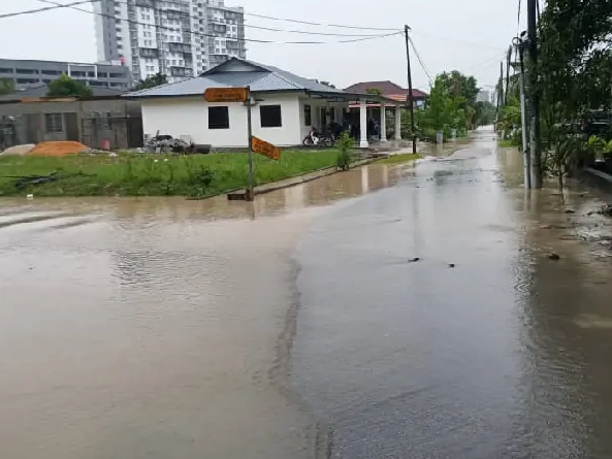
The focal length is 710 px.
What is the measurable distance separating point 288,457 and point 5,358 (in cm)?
287

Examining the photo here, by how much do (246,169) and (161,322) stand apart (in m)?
14.0

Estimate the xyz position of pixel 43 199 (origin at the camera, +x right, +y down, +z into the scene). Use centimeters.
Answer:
(-600, -70, 1654)

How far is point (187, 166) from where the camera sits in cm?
1871

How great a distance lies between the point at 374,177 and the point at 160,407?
16647 mm

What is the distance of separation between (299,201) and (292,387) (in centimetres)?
1049

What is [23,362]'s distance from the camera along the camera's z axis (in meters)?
5.48

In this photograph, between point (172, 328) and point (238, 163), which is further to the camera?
point (238, 163)

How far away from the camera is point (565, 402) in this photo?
4256 mm

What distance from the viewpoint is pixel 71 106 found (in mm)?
35453

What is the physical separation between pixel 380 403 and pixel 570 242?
588 centimetres

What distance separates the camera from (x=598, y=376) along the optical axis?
460 centimetres

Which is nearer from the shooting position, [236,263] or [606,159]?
[236,263]

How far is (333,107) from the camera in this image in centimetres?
4272

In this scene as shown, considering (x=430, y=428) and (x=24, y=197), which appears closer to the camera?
(x=430, y=428)

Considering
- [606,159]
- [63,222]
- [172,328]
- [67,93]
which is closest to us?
[172,328]

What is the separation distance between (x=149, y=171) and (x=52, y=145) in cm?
1516

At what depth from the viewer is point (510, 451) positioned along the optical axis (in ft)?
12.2

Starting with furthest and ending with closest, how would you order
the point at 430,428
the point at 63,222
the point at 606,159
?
the point at 606,159 > the point at 63,222 > the point at 430,428

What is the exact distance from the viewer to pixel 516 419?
161 inches

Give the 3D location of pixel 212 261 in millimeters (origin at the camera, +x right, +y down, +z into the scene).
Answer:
(-1177, 398, 8981)

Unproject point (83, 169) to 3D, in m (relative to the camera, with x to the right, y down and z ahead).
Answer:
(-6.56, -1.78, 21.16)

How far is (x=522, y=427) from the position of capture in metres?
3.97
